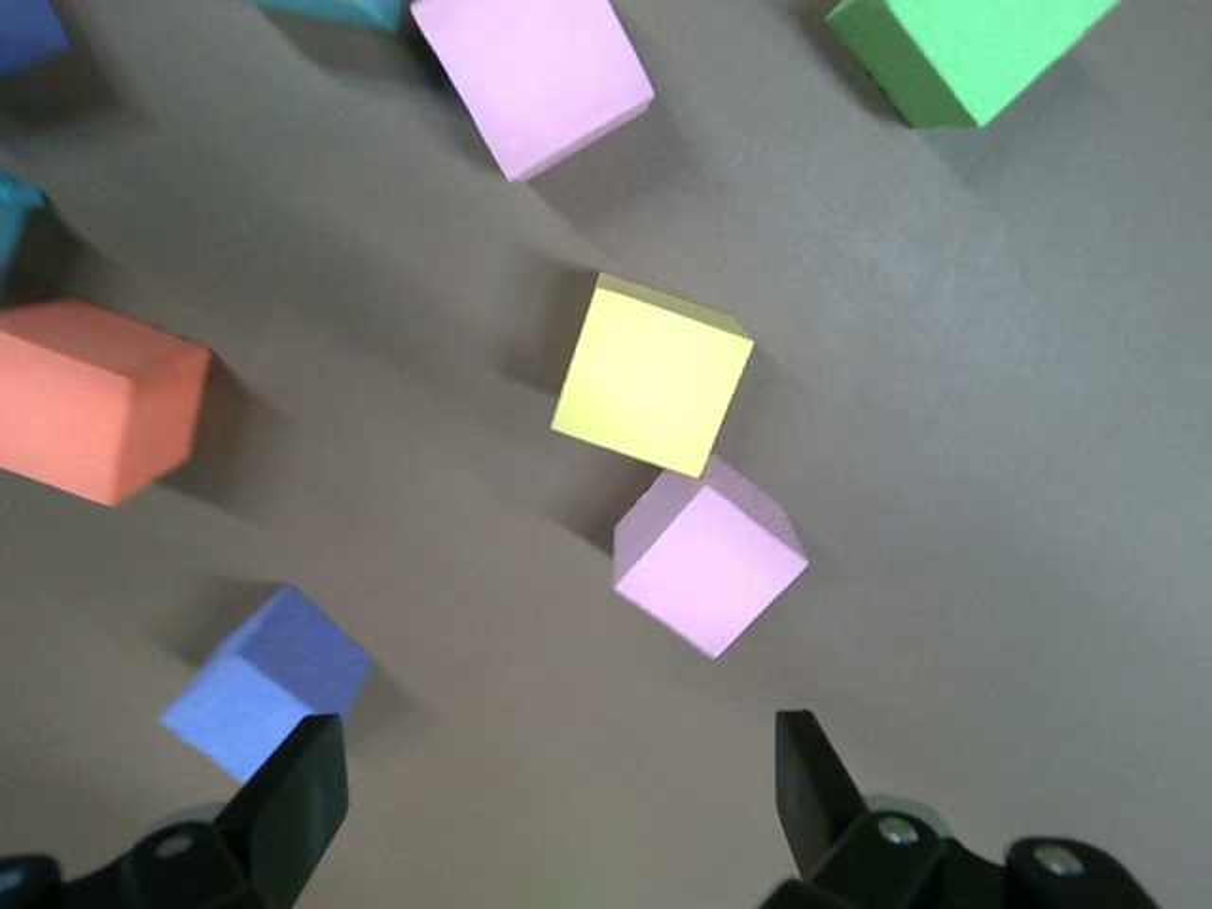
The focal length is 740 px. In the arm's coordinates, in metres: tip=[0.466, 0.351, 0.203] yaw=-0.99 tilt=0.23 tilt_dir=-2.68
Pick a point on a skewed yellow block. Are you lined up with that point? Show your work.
Skewed yellow block: at (658, 360)
Where the gripper would land: (594, 438)
Offset right in the picture ≈ 0.028 m
Offset up in the picture ≈ 0.051 m
Picture right, in the arm's axes = (cos(yaw), sin(yaw)) = (cos(-0.99), sin(-0.99)) = (0.549, -0.836)
Picture up, in the arm's axes = (-sin(yaw), cos(yaw)) = (0.836, 0.549)
Move = offset right × picture right + offset up × picture up = 0.028 × (0.549, -0.836) + 0.051 × (0.836, 0.549) = (0.058, 0.005) m
Target = tip + move = (0.466, 0.351) + (0.058, 0.005) = (0.524, 0.356) m
Length of the move = √(0.058² + 0.005²) = 0.058 m
Lined up (within 0.02 m)? 0.058 ≥ 0.02, so no
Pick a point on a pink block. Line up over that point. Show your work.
Pink block: at (709, 550)
Where the gripper would land: (594, 438)
Offset right in the picture ≈ 0.051 m
Offset up in the picture ≈ -0.030 m
Picture right, in the arm's axes = (cos(yaw), sin(yaw)) = (cos(-0.99), sin(-0.99)) = (0.549, -0.836)
Picture up, in the arm's axes = (-sin(yaw), cos(yaw)) = (0.836, 0.549)
Move = offset right × picture right + offset up × picture up = 0.051 × (0.549, -0.836) + (-0.030) × (0.836, 0.549) = (0.003, -0.059) m
Target = tip + move = (0.466, 0.351) + (0.003, -0.059) = (0.469, 0.292) m
Length of the move = √(0.003² + (-0.059)²) = 0.059 m
Lined up before the move (within 0.02 m)? 0.059 ≥ 0.02, so no
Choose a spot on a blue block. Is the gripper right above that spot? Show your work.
Blue block: at (288, 667)
Where the gripper would land: (594, 438)
Offset right in the picture ≈ -0.146 m
Offset up in the picture ≈ -0.098 m
Picture right, in the arm's axes = (cos(yaw), sin(yaw)) = (cos(-0.99), sin(-0.99)) = (0.549, -0.836)
Picture up, in the arm's axes = (-sin(yaw), cos(yaw)) = (0.836, 0.549)
Move = offset right × picture right + offset up × picture up = -0.146 × (0.549, -0.836) + (-0.098) × (0.836, 0.549) = (-0.162, 0.068) m
Target = tip + move = (0.466, 0.351) + (-0.162, 0.068) = (0.304, 0.419) m
Length of the move = √((-0.162)² + 0.068²) = 0.176 m
Lined up (within 0.02 m)? 0.176 ≥ 0.02, so no
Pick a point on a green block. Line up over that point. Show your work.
Green block: at (953, 61)
Where the gripper would land: (594, 438)
Offset right in the picture ≈ 0.129 m
Offset up in the picture ≈ 0.155 m
Picture right, in the arm's axes = (cos(yaw), sin(yaw)) = (cos(-0.99), sin(-0.99)) = (0.549, -0.836)
Picture up, in the arm's axes = (-sin(yaw), cos(yaw)) = (0.836, 0.549)
Move = offset right × picture right + offset up × picture up = 0.129 × (0.549, -0.836) + 0.155 × (0.836, 0.549) = (0.200, -0.023) m
Target = tip + move = (0.466, 0.351) + (0.200, -0.023) = (0.666, 0.328) m
Length of the move = √(0.200² + (-0.023)²) = 0.201 m
Lined up before the move (within 0.02 m)? 0.201 ≥ 0.02, so no
